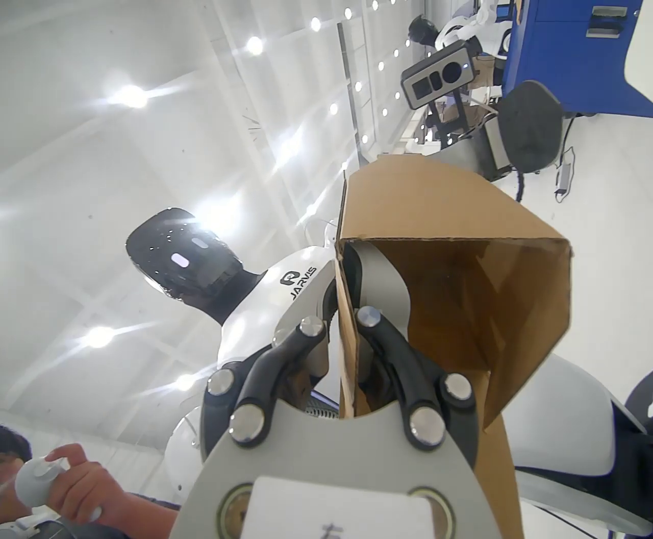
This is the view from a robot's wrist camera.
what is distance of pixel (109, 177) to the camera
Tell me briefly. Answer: It's 2.96 meters away.
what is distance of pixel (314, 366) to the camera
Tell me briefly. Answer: It's 0.09 meters away.
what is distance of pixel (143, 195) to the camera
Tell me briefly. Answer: It's 3.26 meters away.
